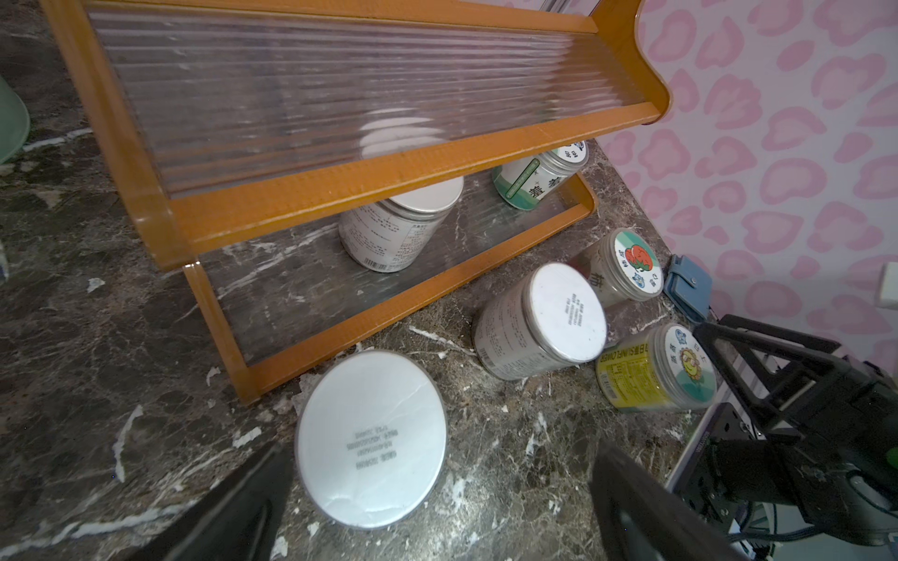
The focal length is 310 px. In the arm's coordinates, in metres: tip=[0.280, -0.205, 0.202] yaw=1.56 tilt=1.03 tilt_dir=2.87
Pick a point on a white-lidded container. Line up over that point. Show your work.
White-lidded container: pixel (372, 423)
Going straight down, the gripper lands at: (373, 461)
Gap right in the picture: about -0.002 m
Gap up in the picture: about 0.018 m
Picture right, in the arm's axes = (cos(yaw), sin(yaw)) = (cos(1.56), sin(1.56)) = (0.011, 1.000)
Picture up, in the arm's axes = (-sin(yaw), cos(yaw)) = (-1.000, 0.011)
Move = gap right * picture right + gap up * picture up = -0.002 * (0.011, 1.000) + 0.018 * (-1.000, 0.011) = (-0.018, -0.002) m
Target = tip + move = (0.280, -0.205) + (-0.018, -0.002) = (0.262, -0.207) m
Length of the move = sqrt((-0.018)^2 + (-0.002)^2) = 0.018 m
Lined up before the move (within 0.02 m)? 0.018 < 0.02, so yes
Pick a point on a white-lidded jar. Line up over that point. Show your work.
White-lidded jar: pixel (540, 330)
Going straight down, the gripper lands at: (373, 461)
Gap right in the picture: about 0.128 m
Gap up in the picture: about 0.086 m
Picture right, in the arm's axes = (cos(yaw), sin(yaw)) = (cos(1.56), sin(1.56)) = (0.011, 1.000)
Picture up, in the arm's axes = (-sin(yaw), cos(yaw)) = (-1.000, 0.011)
Move = gap right * picture right + gap up * picture up = 0.128 * (0.011, 1.000) + 0.086 * (-1.000, 0.011) = (-0.085, 0.129) m
Target = tip + move = (0.280, -0.205) + (-0.085, 0.129) = (0.195, -0.076) m
Length of the move = sqrt((-0.085)^2 + 0.129^2) = 0.154 m
Lined up before the move (within 0.02 m)? 0.154 >= 0.02, so no
